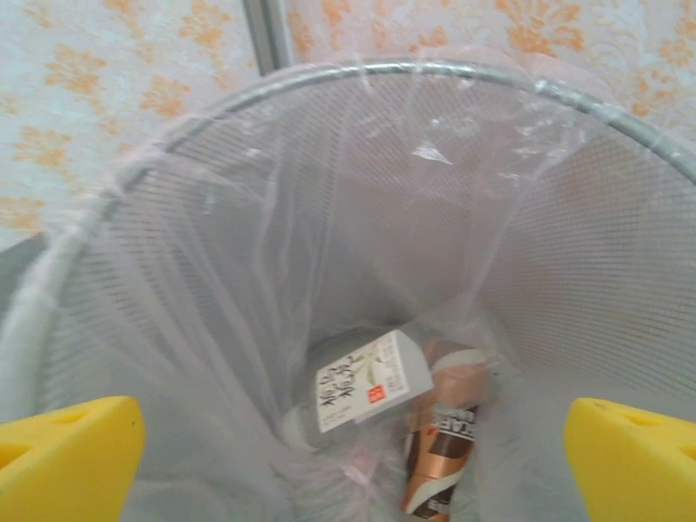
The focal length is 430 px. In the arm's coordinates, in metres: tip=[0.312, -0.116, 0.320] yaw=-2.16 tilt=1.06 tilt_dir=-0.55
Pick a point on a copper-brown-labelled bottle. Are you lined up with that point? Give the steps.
Copper-brown-labelled bottle: pixel (440, 448)
Spot straight below the gripper: (378, 511)
Offset right in the picture ≈ 0.050 m
Offset up in the picture ≈ 0.039 m
Picture right, in the arm's axes = (cos(yaw), sin(yaw)) = (cos(-2.16), sin(-2.16)) = (-0.556, -0.831)
Picture up, in the arm's axes = (-sin(yaw), cos(yaw)) = (0.831, -0.556)
Move = offset right × picture right + offset up × picture up = 0.050 × (-0.556, -0.831) + 0.039 × (0.831, -0.556) = (0.005, -0.063) m
Target = tip + move = (0.312, -0.116) + (0.005, -0.063) = (0.317, -0.179) m
Distance to move = √(0.005² + (-0.063)²) = 0.063 m
Lined up (within 0.02 m)? 0.063 ≥ 0.02, so no
